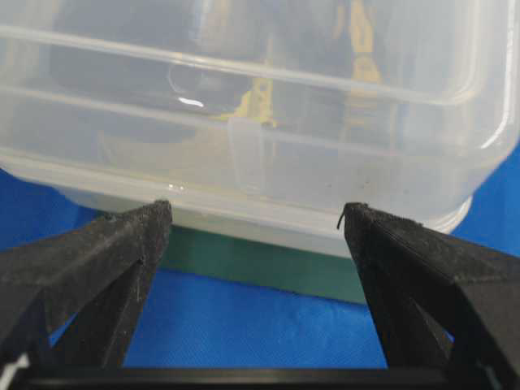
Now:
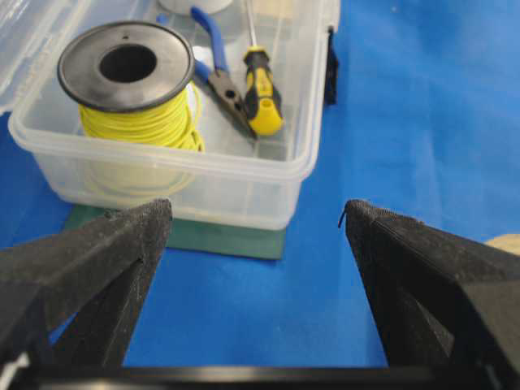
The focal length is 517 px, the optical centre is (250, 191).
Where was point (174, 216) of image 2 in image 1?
[231, 235]
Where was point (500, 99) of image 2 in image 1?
out of view
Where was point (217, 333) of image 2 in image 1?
out of view
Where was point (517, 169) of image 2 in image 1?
out of view
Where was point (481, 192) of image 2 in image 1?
out of view
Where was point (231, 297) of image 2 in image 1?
[308, 361]
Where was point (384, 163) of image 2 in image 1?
out of view
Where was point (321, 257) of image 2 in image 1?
hidden
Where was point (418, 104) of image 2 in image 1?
out of view
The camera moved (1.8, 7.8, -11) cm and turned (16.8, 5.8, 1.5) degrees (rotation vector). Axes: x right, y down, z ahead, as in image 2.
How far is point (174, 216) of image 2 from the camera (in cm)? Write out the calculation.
Same point in image 1: (231, 235)
Lens distortion: small
Without the rotation = (231, 235) rotated by (-16.8, -5.8, -1.5) degrees = (178, 399)
Parallax in y = 399 - 216 = 183 px
Pixels from centre = 399 - 191 = 208 px
Depth = (focal length * move down - pixels from centre * move ahead) / parallax = (517 * 7.8 - 208 * (-11)) / 183 = (4032.6 - (-2288)) / 183 = 6320.6 / 183 = 34.5 cm
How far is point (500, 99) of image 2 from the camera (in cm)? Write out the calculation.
Same point in image 1: out of view, so can't triangulate
Estimated depth ≈ 42.9 cm
